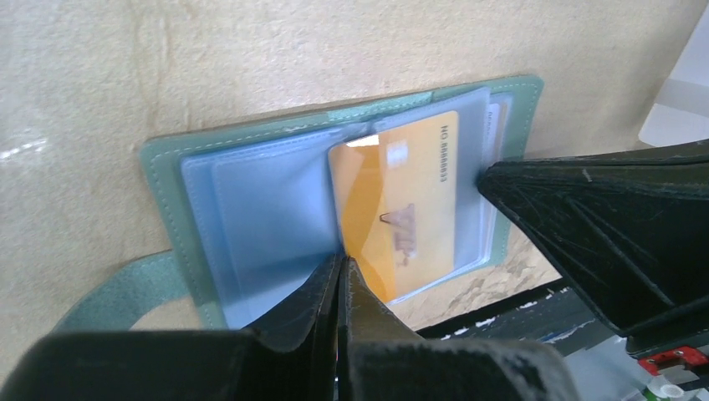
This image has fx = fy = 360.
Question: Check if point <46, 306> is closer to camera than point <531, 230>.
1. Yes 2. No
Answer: 1

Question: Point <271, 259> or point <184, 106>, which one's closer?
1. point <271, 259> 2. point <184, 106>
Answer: 2

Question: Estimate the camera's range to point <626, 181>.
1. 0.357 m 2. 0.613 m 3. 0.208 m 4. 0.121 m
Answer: 4

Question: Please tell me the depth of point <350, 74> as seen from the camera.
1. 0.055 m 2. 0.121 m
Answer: 2

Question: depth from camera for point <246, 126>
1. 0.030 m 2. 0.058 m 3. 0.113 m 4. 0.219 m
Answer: 3

